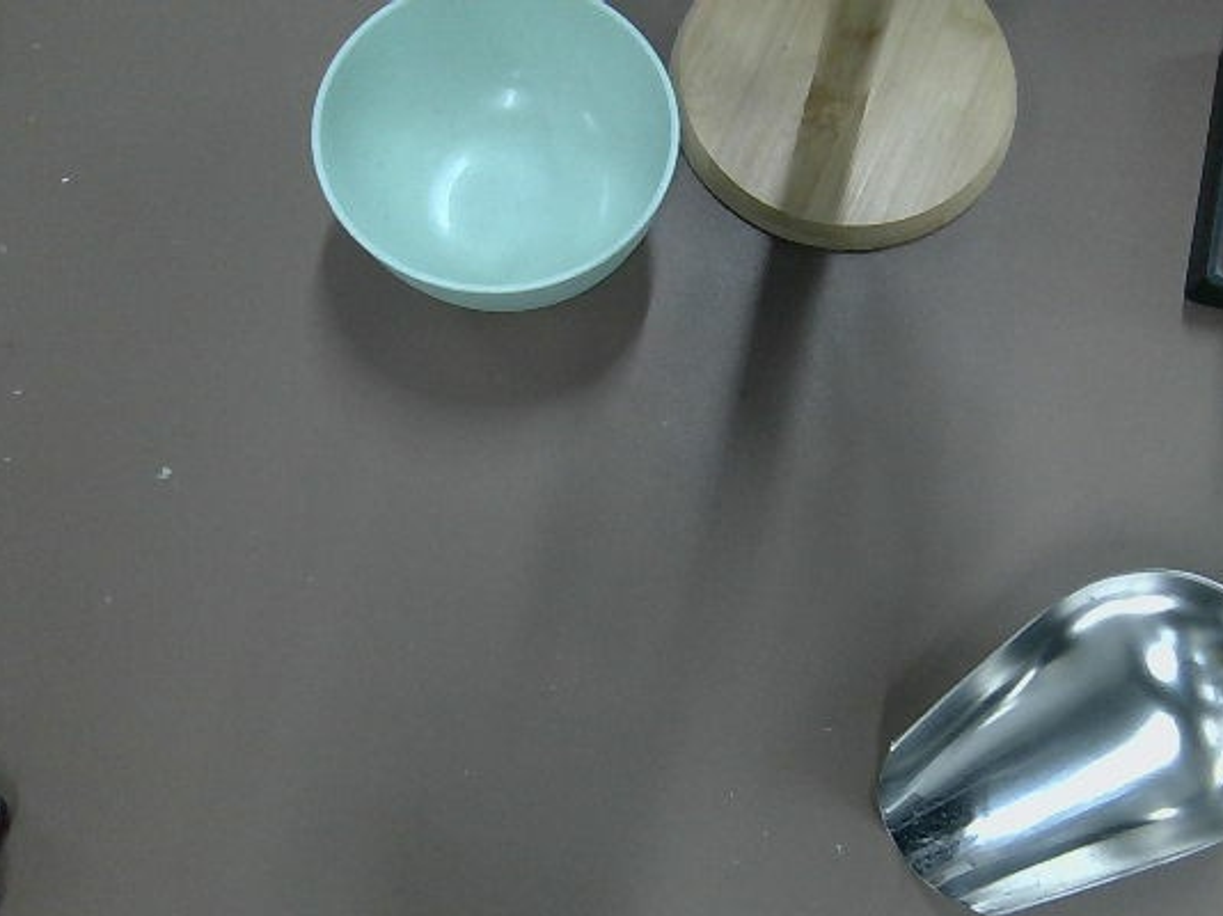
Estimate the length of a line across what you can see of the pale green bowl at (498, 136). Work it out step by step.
True span: about 13.2 cm
Opposite edges: (314, 154), (676, 154)
Span in the image = 676 - 314 = 362 px
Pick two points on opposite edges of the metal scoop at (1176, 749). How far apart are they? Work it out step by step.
True span: about 9.6 cm
Opposite edges: (1117, 577), (1209, 843)
Span in the image = sqrt((1209 - 1117)^2 + (843 - 577)^2) = 281 px
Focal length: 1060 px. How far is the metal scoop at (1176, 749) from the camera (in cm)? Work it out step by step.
Distance from the camera = focal length * true span / span in the image = 1060 * 9.6 / 281 = 36.2 cm
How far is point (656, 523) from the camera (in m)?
0.416
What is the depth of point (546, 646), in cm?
40.3
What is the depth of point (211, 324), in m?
0.428
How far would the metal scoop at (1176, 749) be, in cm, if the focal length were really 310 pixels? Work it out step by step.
Distance from the camera = focal length * true span / span in the image = 310 * 9.6 / 281 = 10.6 cm
